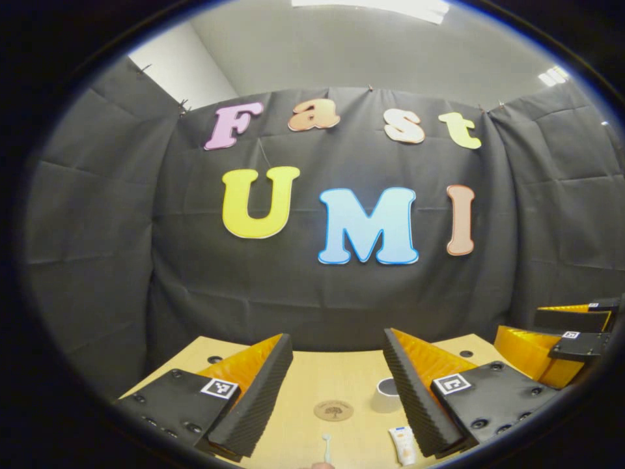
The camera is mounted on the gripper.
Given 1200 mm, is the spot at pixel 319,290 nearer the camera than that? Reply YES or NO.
YES
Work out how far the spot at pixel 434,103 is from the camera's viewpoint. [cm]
around 85.5 cm
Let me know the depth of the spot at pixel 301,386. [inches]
around 18.2 in
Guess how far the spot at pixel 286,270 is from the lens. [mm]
around 838 mm
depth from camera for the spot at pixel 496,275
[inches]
around 30.0 in
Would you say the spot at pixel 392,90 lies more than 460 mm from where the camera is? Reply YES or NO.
YES
